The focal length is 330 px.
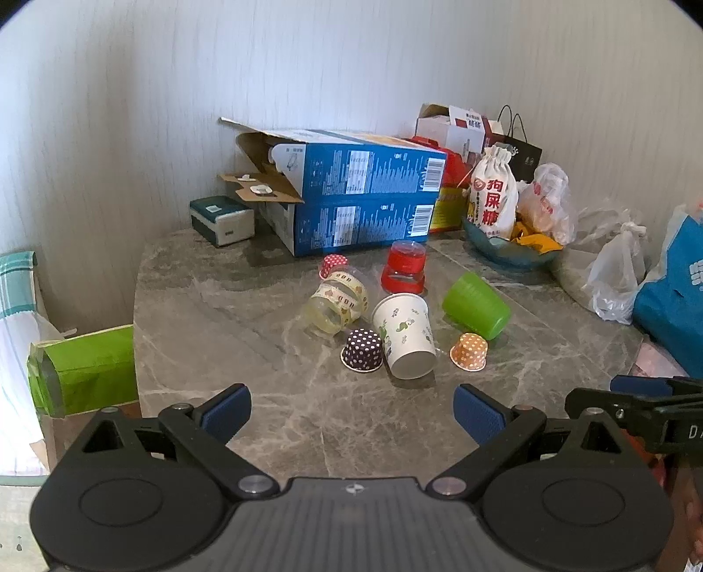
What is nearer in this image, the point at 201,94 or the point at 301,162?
the point at 301,162

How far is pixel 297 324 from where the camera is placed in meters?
0.429

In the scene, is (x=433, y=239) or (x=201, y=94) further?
(x=433, y=239)

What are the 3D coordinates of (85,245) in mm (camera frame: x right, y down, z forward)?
(-588, -147, 535)

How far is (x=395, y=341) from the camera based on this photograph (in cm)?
34.9

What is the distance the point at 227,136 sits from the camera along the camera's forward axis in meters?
0.601

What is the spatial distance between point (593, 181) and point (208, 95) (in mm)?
1071

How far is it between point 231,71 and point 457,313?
25.69 inches

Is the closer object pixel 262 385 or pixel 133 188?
pixel 262 385

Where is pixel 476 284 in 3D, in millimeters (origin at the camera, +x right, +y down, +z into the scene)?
(174, -39, 433)

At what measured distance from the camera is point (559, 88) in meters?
0.715

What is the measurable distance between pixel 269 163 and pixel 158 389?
21.29 inches

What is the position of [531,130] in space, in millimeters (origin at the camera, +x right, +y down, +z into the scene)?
(618, -625, 873)

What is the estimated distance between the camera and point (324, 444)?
288mm

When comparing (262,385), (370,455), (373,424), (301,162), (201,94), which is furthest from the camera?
(201,94)

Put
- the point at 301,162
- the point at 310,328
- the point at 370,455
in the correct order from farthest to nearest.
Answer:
1. the point at 301,162
2. the point at 310,328
3. the point at 370,455

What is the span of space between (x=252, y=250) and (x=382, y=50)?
0.621 meters

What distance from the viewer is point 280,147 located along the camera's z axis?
0.443m

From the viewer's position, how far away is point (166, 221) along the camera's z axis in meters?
0.627

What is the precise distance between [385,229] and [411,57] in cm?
54.6

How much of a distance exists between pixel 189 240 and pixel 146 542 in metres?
0.672

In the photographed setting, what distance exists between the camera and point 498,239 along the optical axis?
22.84 inches

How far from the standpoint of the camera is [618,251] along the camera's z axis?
1.768 ft
